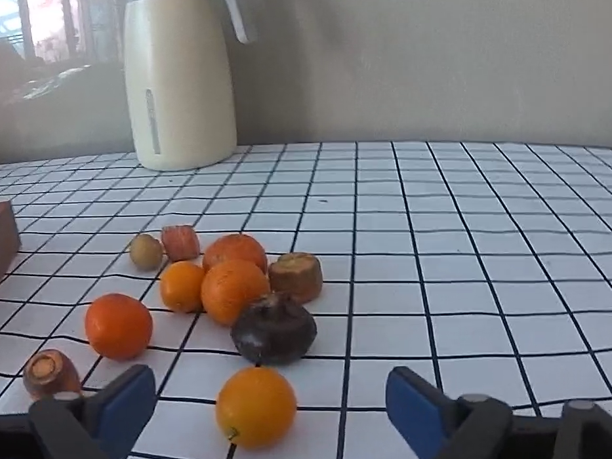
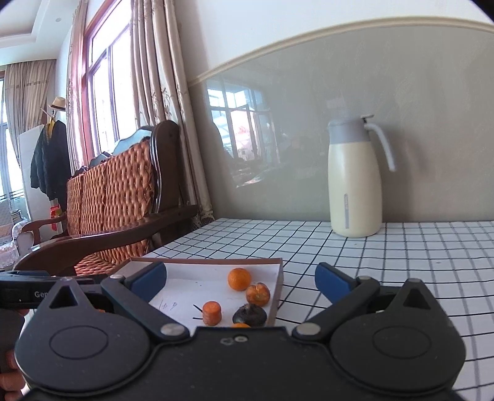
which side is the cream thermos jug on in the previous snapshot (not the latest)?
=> left
